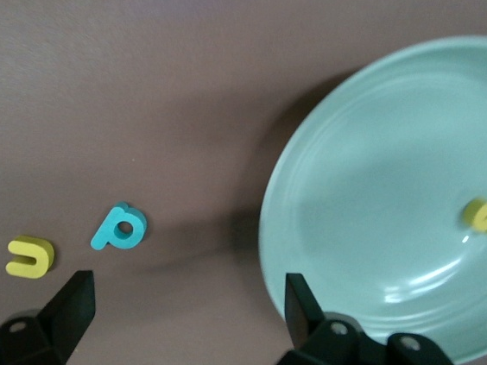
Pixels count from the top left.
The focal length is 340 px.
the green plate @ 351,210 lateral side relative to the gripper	right
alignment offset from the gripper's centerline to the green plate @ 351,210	right: 9.4 cm; up: 2.4 cm
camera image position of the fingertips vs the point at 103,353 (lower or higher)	higher
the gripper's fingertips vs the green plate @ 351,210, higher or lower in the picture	lower
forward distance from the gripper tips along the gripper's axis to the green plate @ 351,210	4.1 cm
